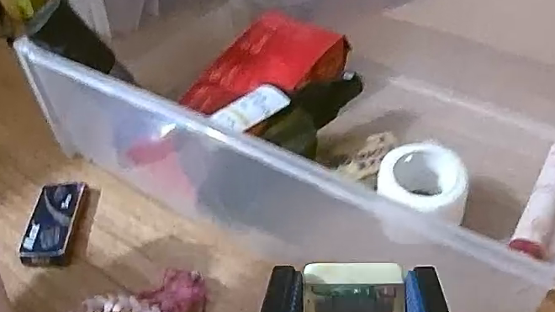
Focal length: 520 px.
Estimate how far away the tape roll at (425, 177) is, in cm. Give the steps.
Real size ≈ 3.7 cm
Edges: (382, 162), (467, 190)
Size in pixels = sqrt((467 - 382)^2 + (190 - 162)^2) = 89 px
Distance = focal length * real size / size in pixels = 520 * 3.7 / 89 = 21.6 cm
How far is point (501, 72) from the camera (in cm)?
27.4
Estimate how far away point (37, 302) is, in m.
0.201
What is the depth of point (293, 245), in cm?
19.1
